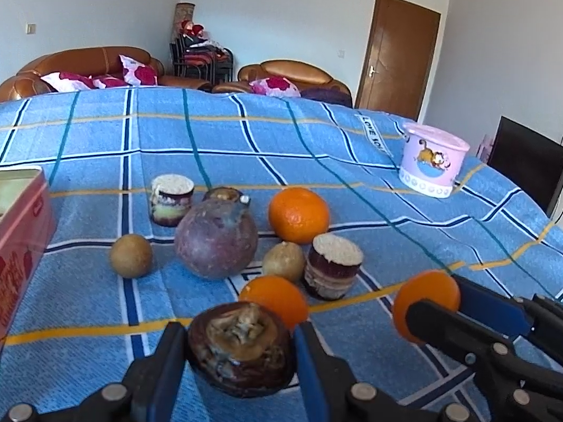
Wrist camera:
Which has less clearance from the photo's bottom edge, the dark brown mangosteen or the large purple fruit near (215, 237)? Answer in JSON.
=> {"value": "the dark brown mangosteen"}
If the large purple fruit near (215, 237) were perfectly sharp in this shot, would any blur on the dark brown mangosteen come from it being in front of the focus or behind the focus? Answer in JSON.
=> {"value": "in front of the focus"}
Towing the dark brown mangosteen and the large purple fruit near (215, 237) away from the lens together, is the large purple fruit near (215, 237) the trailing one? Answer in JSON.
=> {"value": "no"}
